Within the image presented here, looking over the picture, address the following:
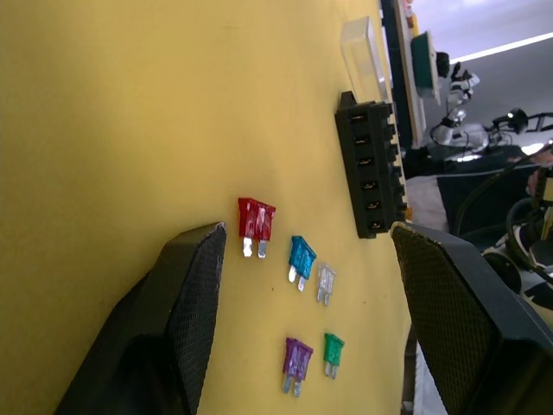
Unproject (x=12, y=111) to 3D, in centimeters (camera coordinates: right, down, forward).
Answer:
(-4.3, -1.5, 5.4)

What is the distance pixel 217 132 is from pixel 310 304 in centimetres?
8.8

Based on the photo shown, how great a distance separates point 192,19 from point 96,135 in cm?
5.2

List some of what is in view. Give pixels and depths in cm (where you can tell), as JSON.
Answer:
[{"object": "red fuse", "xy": [256, 220], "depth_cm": 11.3}, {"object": "clear cover", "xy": [362, 54]}]

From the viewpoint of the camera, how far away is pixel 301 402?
130mm

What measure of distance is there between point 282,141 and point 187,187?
6.4 cm

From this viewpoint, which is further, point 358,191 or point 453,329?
point 358,191

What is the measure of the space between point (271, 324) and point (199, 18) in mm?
101

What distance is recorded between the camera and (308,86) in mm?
183

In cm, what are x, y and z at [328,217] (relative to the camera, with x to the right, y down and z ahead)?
(2.9, 0.7, 18.7)

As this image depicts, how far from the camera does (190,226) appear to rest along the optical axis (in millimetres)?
88

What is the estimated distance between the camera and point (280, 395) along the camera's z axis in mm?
117

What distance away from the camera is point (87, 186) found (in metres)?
0.07

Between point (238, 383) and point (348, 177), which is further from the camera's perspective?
point (348, 177)

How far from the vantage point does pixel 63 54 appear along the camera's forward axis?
0.207ft

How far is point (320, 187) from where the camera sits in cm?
18.2

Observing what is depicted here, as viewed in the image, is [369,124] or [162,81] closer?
[162,81]

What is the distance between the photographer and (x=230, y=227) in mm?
104
